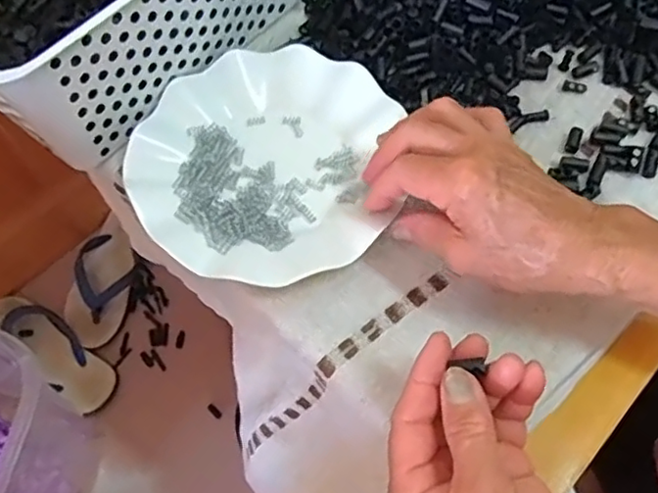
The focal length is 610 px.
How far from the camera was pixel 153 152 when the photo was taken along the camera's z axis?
415 millimetres

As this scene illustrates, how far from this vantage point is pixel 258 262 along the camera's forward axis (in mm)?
379

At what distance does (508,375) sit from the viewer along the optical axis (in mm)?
299

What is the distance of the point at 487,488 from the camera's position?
10.42 inches

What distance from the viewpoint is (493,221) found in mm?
309

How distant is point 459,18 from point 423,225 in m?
0.189

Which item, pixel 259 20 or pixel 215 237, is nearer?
pixel 215 237

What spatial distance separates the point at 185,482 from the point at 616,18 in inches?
30.45

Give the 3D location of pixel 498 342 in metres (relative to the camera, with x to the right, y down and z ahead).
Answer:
(0.102, 0.057, 0.368)

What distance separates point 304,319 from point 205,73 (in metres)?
0.199

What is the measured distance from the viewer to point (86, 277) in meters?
0.894

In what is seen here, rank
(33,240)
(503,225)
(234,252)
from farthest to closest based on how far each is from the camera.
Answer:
1. (33,240)
2. (234,252)
3. (503,225)

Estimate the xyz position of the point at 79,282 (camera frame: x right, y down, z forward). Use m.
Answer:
(-0.363, 0.053, 0.892)

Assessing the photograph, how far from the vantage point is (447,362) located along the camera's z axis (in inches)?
12.16

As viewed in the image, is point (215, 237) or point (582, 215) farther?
point (215, 237)

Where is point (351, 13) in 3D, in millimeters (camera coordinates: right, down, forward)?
(16, -174, 457)

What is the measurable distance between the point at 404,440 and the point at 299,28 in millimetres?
326

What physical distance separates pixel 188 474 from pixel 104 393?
6.53 inches

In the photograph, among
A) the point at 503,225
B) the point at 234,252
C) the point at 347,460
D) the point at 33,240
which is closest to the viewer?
the point at 503,225

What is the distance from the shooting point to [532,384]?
30.0 cm

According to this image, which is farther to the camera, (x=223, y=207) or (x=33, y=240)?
(x=33, y=240)

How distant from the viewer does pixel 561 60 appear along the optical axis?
457 millimetres

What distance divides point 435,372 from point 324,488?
167 mm
